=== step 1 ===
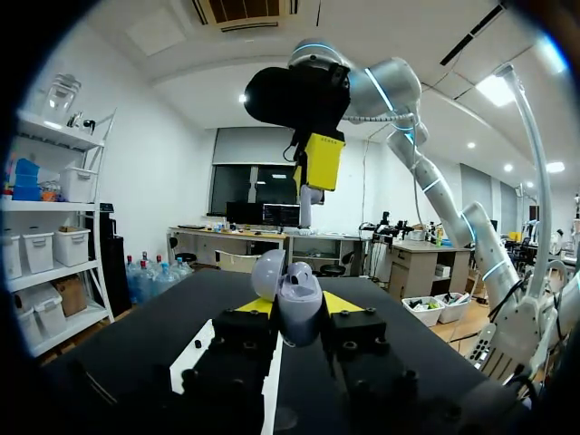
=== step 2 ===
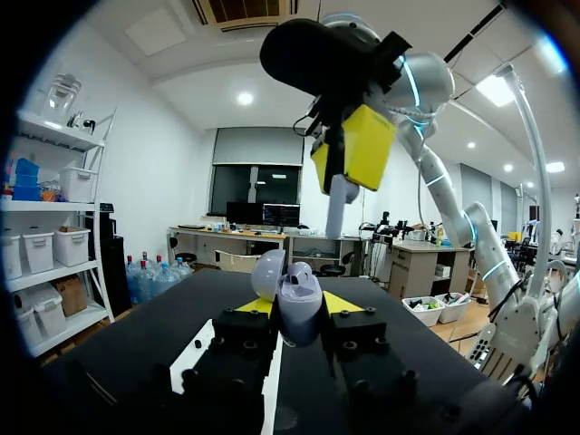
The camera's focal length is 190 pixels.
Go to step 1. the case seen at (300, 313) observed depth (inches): 4
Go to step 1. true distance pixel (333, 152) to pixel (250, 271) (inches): 59
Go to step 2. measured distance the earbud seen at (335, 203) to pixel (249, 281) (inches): 24
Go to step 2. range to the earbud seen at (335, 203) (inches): 3
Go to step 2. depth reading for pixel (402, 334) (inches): 12
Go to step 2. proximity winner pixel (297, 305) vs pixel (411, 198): pixel (297, 305)
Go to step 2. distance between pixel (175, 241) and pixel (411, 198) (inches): 146
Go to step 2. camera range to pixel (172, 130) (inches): 81
